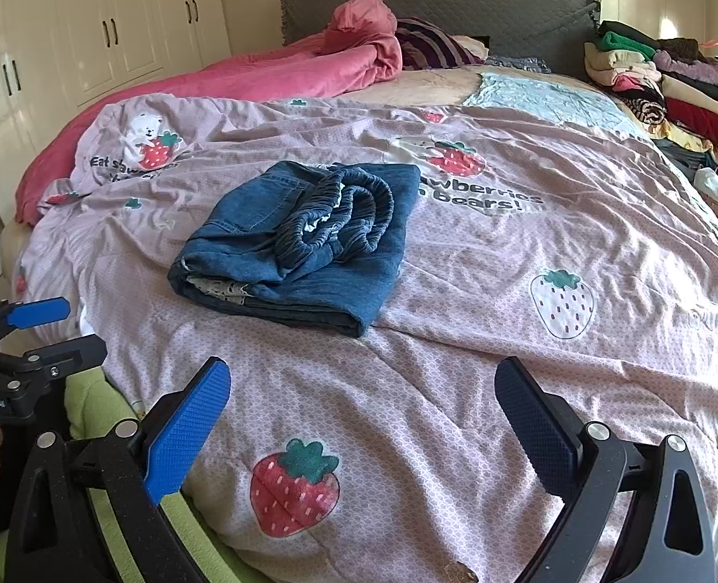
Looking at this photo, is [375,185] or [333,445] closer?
[333,445]

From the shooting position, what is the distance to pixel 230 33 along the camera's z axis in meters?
2.071

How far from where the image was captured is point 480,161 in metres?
0.408

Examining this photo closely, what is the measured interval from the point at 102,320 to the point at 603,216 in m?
0.562

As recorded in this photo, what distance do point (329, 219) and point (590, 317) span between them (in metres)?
0.223

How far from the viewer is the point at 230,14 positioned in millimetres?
1923

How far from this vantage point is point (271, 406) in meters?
0.203

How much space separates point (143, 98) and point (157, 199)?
0.356 m

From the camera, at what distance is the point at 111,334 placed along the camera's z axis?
10.17 inches

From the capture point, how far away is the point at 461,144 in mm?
445

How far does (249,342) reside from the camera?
0.236 m

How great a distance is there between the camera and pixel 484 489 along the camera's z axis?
5.82 inches

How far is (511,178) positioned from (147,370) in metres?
0.465

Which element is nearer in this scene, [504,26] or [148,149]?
[148,149]

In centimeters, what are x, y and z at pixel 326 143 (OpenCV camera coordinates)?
(-5.1, -23.3, 47.9)

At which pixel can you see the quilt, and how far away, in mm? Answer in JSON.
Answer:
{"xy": [466, 358], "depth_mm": 201}

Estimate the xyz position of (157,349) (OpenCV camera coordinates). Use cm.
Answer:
(-17.2, 5.2, 24.1)

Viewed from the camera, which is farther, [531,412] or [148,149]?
[148,149]
